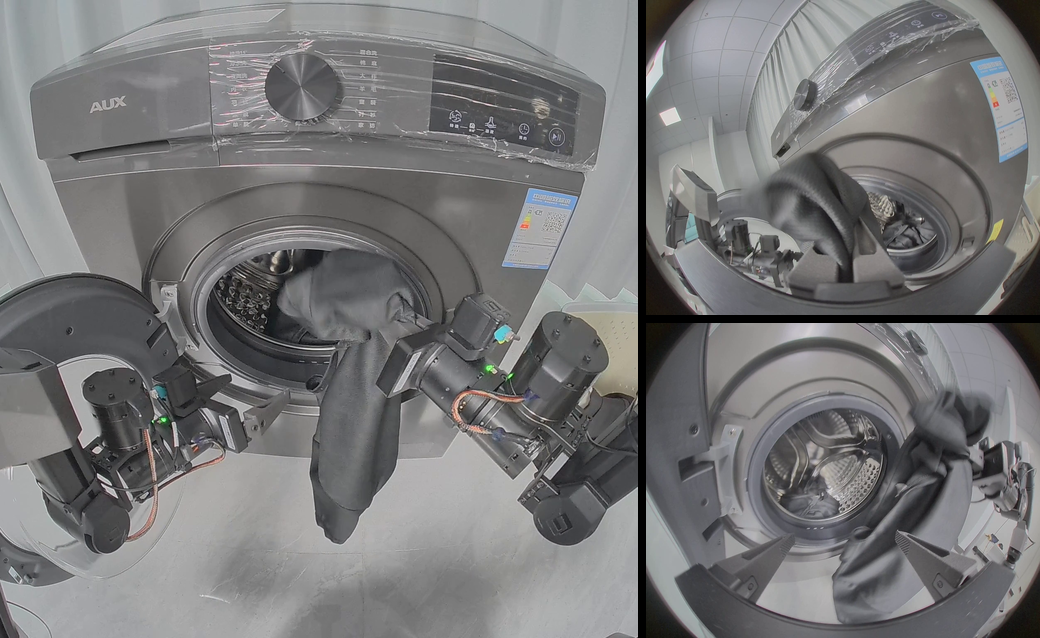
At what distance from the camera does the surface at (755, 423) appear?
A) 89 mm
B) 61 mm

A)

What is the Euclidean distance between the surface at (872, 402) and the surface at (830, 532)?
A) 118 mm
B) 311 mm
C) 191 mm
D) 73 mm

B)

Between the surface at (872, 402) and the surface at (830, 532), how much farther out is the latter?
A) 333 mm
B) 153 mm
C) 729 mm

B)

The surface at (757, 471) is how far from the surface at (834, 559)?
A) 710 mm
B) 366 mm

B)

